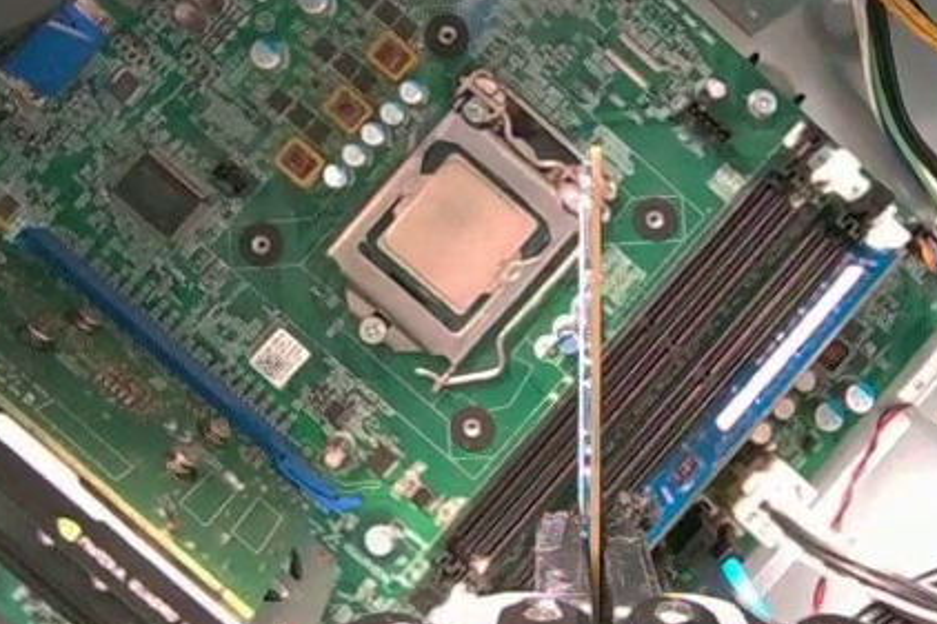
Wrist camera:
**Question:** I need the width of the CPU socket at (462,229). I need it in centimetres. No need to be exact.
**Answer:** 5 centimetres.

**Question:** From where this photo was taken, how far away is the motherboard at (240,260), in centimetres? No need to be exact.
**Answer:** 24 centimetres.

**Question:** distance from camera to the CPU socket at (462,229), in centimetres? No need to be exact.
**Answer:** 23 centimetres.

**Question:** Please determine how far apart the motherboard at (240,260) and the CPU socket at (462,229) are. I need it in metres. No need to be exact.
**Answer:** 0.06 metres.

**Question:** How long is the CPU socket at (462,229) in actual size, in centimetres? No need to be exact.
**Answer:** 7 centimetres.

